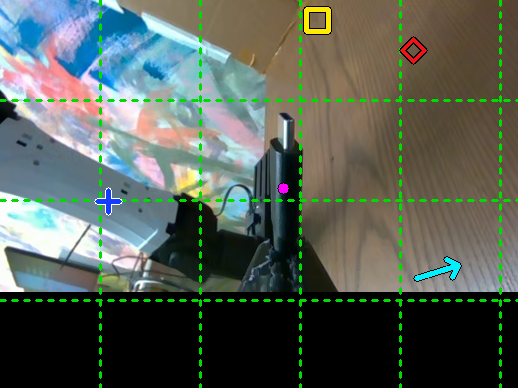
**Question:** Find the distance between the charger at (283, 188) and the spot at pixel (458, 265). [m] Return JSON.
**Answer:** {"value_m": 0.201}

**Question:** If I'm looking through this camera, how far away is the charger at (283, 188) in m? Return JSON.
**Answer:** {"value_m": 0.086}

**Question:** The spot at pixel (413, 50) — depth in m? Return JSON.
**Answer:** {"value_m": 0.344}

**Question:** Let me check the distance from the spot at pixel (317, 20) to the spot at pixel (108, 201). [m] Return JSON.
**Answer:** {"value_m": 0.524}

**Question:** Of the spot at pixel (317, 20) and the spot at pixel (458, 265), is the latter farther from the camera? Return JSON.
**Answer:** {"value": false}

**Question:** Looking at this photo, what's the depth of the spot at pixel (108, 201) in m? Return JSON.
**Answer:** {"value_m": 0.353}

